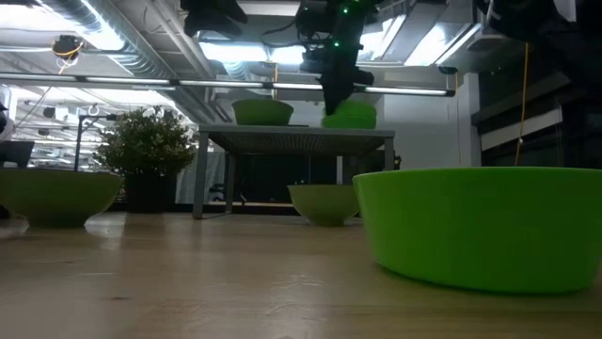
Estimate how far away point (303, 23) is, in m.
0.615
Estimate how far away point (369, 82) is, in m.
0.650
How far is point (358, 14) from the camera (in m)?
0.557
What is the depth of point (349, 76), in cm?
62.8
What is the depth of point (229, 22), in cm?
54.8
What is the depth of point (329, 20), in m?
0.589
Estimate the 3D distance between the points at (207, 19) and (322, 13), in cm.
21.1
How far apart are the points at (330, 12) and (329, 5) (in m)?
0.014
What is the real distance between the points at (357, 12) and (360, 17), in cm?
1.0
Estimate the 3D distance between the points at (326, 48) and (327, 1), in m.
0.085
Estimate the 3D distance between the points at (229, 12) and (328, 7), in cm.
19.7
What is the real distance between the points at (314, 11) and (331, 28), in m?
0.050
